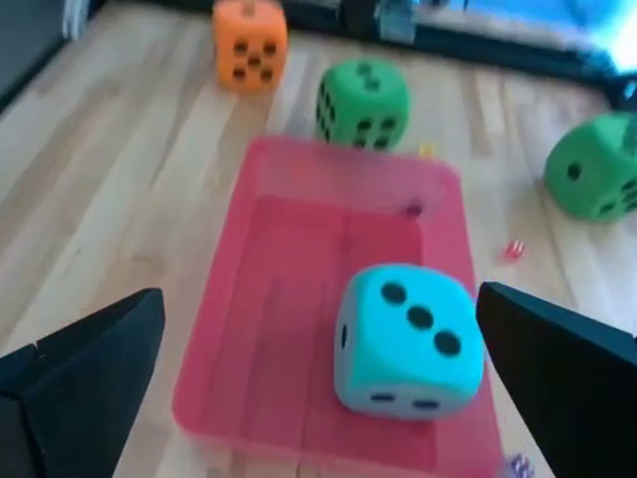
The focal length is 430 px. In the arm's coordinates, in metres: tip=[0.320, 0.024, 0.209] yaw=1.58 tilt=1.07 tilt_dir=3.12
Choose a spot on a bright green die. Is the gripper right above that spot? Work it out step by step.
Bright green die: at (612, 166)
Spot straight below the gripper: below the image
Error right in the image ≈ 0.299 m
Error up in the image ≈ 0.254 m
Image right, in the arm's axes = (cos(yaw), sin(yaw)) = (cos(1.58), sin(1.58)) = (-0.009, 1.000)
Image up, in the arm's axes = (-sin(yaw), cos(yaw)) = (-1.000, -0.009)
Move = error right × image right + error up × image up = 0.299 × (-0.009, 1.000) + 0.254 × (-1.000, -0.009) = (-0.257, 0.297) m
Target = tip + move = (0.320, 0.024) + (-0.257, 0.297) = (0.063, 0.321) m
Length of the move = √((-0.257)² + 0.297²) = 0.393 m
Lined up (within 0.02 m)? 0.393 ≥ 0.02, so no
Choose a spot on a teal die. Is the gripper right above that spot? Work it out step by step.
Teal die: at (408, 357)
Spot straight below the gripper: below the image
Error right in the image ≈ 0.065 m
Error up in the image ≈ 0.052 m
Image right, in the arm's axes = (cos(yaw), sin(yaw)) = (cos(1.58), sin(1.58)) = (-0.009, 1.000)
Image up, in the arm's axes = (-sin(yaw), cos(yaw)) = (-1.000, -0.009)
Move = error right × image right + error up × image up = 0.065 × (-0.009, 1.000) + 0.052 × (-1.000, -0.009) = (-0.053, 0.065) m
Target = tip + move = (0.320, 0.024) + (-0.053, 0.065) = (0.267, 0.089) m
Length of the move = √((-0.053)² + 0.065²) = 0.084 m
Lined up (within 0.02 m)? 0.084 ≥ 0.02, so no
